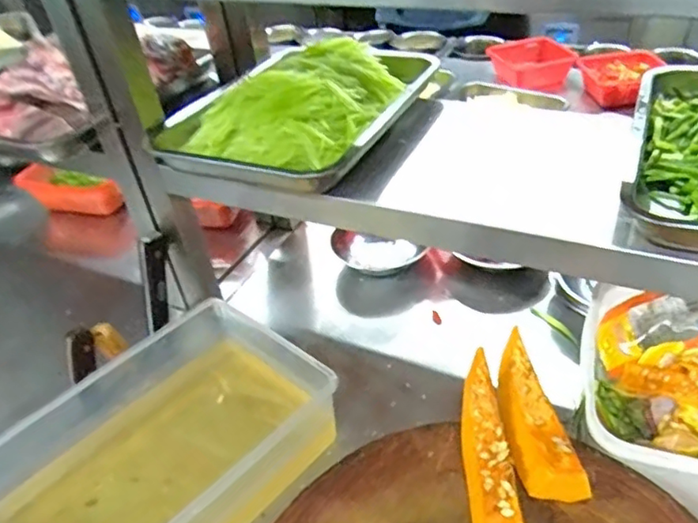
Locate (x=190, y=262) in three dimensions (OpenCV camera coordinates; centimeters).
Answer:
(-22.6, 0.2, 85.9)

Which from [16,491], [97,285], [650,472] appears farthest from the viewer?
[97,285]

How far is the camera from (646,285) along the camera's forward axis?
1.819 feet

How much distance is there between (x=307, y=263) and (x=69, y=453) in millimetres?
484

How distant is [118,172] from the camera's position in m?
0.833

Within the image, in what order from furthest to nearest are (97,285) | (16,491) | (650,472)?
(97,285)
(16,491)
(650,472)

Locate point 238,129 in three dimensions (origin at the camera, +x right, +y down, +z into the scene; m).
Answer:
(-0.130, -0.155, 0.708)

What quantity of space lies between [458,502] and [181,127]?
1.743ft

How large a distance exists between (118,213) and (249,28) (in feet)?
1.514

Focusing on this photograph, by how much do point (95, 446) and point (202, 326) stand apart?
186 mm

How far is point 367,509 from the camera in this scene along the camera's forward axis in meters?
0.525

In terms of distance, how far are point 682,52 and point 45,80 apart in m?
1.552

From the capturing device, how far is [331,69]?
2.418 feet

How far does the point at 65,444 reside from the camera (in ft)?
2.293

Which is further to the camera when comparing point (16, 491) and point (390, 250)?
point (390, 250)

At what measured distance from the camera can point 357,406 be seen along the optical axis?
77.3 centimetres

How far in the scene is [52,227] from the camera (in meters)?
1.097

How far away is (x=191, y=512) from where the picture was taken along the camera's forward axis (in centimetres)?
53.8

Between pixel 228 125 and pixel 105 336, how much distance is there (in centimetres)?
30.4

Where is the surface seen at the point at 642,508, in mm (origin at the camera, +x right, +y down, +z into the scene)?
(246, 208, 489)

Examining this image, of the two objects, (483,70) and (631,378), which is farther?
(483,70)

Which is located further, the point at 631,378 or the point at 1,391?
the point at 1,391

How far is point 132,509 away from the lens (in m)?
0.654
